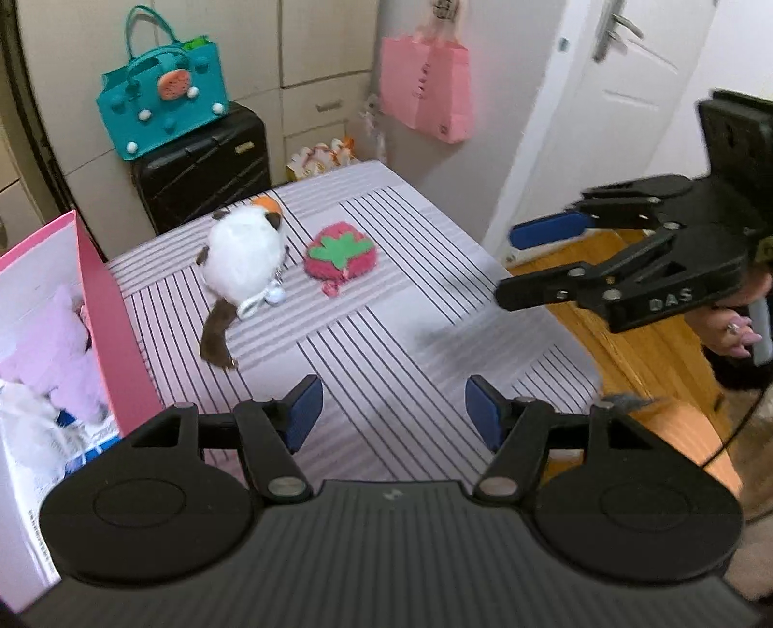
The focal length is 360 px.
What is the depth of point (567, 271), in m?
0.164
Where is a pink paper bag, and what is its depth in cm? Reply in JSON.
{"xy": [425, 87], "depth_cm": 85.9}
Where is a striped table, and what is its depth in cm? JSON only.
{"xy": [387, 363], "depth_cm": 29.6}
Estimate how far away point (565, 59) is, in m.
0.612
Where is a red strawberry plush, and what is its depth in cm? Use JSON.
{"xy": [341, 259], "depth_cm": 31.9}
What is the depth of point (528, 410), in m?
0.098
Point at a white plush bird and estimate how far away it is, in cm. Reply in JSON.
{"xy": [244, 256], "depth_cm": 27.2}
